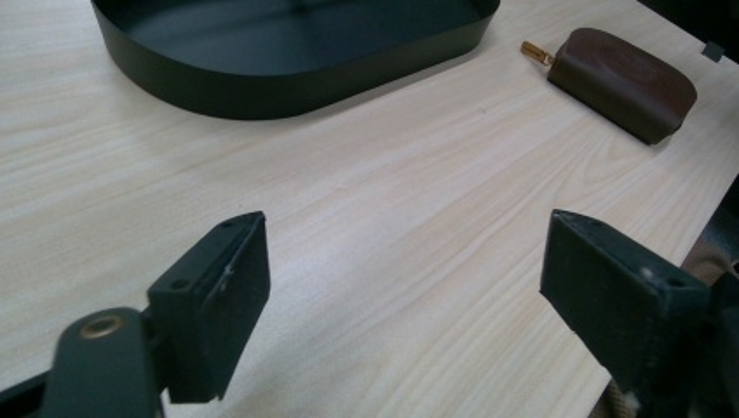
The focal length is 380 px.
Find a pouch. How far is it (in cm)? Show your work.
Pixel: (624, 80)
Opposite edges: (563, 44), (682, 119)
Size in pixels = sqrt((682 - 563)**2 + (119 - 44)**2) = 141 px
True size ~ 10.0 cm
Distance = focal length * true size / size in pixels = 380 * 10.0 / 141 = 27.0 cm
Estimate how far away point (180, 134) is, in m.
0.183
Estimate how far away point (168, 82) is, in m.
0.181
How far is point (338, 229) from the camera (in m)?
0.175
